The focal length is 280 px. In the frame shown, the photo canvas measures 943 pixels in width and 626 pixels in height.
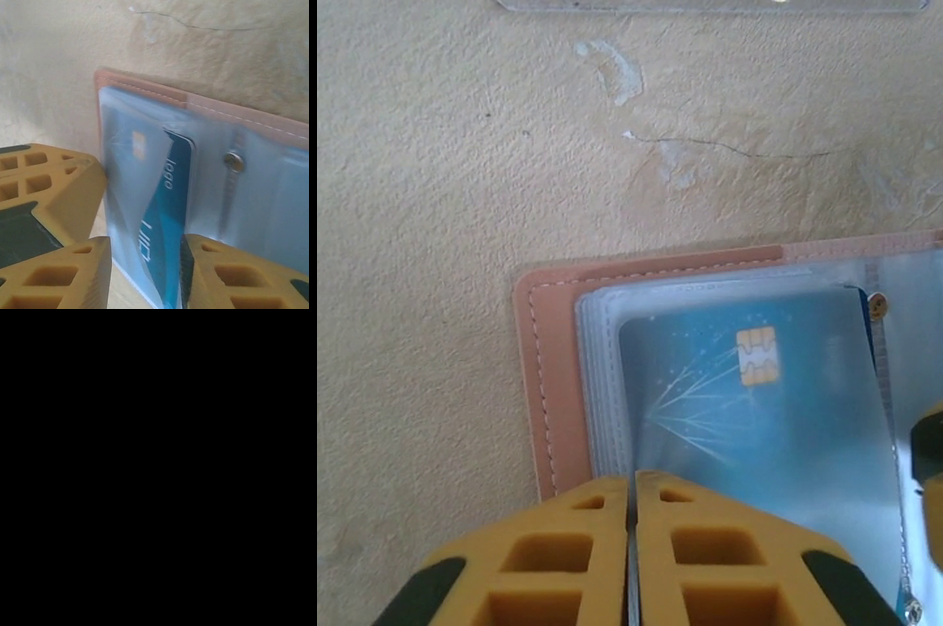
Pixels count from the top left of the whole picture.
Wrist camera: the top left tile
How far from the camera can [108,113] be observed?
4.91 inches

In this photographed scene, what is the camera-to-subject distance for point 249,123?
0.266 ft

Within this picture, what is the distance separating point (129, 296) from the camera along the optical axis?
0.199m

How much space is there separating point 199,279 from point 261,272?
15mm

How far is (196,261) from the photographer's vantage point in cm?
7.3

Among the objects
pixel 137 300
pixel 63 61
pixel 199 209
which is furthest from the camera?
pixel 137 300

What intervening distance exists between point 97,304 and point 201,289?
28 mm

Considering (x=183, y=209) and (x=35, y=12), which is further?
(x=35, y=12)

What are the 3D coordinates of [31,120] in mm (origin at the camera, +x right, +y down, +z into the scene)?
(-104, -29, 230)

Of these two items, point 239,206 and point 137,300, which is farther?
point 137,300

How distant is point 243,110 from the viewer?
82 mm

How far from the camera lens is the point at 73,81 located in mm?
153

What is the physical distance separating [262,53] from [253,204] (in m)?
0.044

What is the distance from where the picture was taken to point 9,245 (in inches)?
3.85

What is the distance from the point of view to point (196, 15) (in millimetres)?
83

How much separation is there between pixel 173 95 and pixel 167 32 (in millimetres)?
22

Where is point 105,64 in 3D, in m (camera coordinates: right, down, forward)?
(-0.022, -0.041, 0.126)

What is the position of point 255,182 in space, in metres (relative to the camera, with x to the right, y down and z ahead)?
(0.030, 0.008, 0.083)

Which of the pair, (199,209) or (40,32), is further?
(40,32)

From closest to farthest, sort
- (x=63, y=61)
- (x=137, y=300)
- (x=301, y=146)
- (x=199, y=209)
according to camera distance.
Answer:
(x=301, y=146), (x=199, y=209), (x=63, y=61), (x=137, y=300)

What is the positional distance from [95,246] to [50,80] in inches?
5.08

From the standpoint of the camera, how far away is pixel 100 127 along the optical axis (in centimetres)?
14.0
